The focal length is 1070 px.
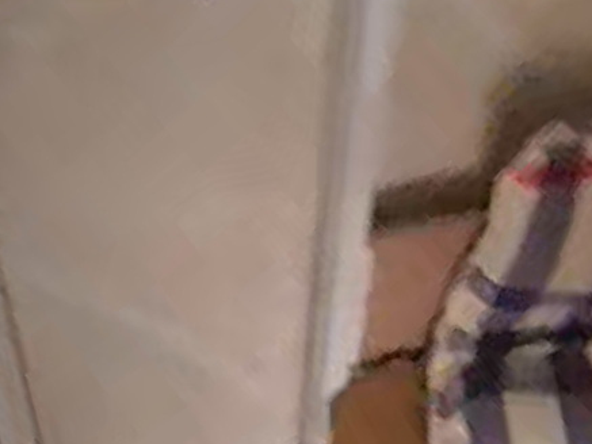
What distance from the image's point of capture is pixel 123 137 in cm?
128.6

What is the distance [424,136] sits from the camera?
114.9cm

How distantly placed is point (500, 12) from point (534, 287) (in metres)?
0.385

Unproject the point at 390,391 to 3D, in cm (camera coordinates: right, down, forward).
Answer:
(12.6, 22.7, 144.3)

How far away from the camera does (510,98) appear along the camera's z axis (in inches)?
43.28

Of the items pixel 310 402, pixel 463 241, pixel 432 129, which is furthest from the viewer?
pixel 310 402

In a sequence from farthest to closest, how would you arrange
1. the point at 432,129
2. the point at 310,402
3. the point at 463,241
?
the point at 310,402 > the point at 463,241 > the point at 432,129

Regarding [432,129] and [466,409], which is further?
[466,409]

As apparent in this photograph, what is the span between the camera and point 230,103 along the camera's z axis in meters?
1.287

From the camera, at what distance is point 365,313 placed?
54.29 inches

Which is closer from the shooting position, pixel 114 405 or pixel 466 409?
pixel 466 409

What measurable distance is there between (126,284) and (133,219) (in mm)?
144

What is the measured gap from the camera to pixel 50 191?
1.337 meters

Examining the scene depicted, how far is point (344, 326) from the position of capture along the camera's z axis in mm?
1400

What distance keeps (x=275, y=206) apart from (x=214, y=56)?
0.375 meters

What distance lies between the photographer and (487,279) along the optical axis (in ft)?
4.140

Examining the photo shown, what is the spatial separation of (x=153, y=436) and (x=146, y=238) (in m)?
0.419

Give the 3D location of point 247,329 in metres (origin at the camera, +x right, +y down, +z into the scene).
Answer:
(-0.075, 0.165, 1.650)

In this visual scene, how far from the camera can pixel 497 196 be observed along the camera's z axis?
1.203 metres

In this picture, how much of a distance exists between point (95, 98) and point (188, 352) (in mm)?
553

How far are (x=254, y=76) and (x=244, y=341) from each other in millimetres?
530

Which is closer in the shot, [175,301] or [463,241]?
[463,241]

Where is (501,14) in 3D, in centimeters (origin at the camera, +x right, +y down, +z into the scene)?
(19.3, -19.5, 101.0)
